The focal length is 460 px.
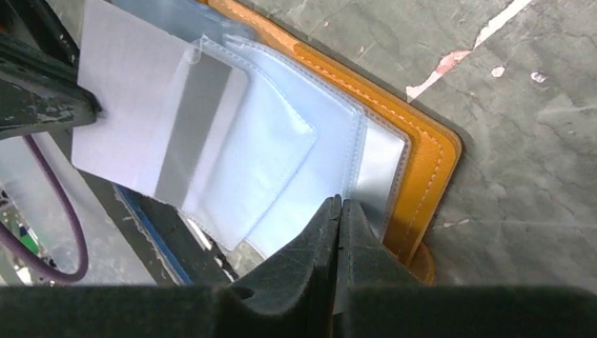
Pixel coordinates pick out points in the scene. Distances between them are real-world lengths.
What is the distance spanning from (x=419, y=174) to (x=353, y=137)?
2.2 cm

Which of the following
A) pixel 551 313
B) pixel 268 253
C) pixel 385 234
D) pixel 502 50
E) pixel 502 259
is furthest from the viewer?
pixel 268 253

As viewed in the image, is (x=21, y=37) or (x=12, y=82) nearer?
(x=12, y=82)

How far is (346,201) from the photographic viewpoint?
0.137m

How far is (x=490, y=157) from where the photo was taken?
110mm

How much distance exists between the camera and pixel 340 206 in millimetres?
133

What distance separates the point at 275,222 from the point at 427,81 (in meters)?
0.090

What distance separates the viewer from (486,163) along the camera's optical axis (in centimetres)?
11.1

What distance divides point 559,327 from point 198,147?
16.3cm

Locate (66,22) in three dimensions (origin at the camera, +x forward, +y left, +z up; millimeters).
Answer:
(267, 127, 81)

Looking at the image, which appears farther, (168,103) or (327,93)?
(168,103)

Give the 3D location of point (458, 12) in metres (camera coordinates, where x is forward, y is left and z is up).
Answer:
(0.098, -0.036, 0.036)

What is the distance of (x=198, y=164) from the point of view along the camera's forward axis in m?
0.187

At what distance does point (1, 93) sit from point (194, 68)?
64 mm

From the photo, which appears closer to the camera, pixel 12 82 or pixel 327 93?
pixel 327 93

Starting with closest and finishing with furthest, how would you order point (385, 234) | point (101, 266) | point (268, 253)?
1. point (385, 234)
2. point (268, 253)
3. point (101, 266)

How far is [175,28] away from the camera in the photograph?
17.2cm

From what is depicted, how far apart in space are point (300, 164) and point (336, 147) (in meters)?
0.019

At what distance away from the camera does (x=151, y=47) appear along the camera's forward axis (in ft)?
0.516

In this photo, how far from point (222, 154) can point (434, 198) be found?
0.285 ft

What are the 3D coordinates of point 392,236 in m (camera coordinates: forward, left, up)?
(0.140, -0.029, -0.021)

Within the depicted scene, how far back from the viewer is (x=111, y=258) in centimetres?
42.7

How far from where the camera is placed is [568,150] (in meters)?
0.094
